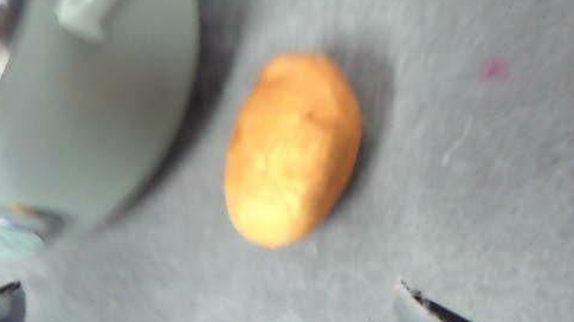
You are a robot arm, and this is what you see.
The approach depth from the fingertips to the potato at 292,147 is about 11.0 centimeters.
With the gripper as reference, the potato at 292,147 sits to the right.
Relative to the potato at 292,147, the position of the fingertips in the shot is lower.
